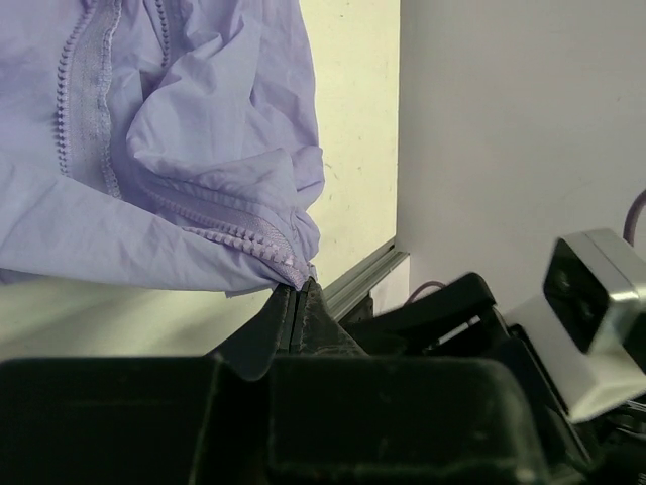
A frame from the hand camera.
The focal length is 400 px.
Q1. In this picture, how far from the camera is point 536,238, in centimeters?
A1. The depth is 62.3 centimeters.

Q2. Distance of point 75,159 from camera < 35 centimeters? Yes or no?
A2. yes

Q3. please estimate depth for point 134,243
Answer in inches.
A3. Point 134,243 sits about 6.0 inches away.

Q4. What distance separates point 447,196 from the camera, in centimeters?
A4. Somewhere near 67.1 centimeters.

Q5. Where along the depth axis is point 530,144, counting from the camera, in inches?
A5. It's roughly 23.2 inches from the lens.

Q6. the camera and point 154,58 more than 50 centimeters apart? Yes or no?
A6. no

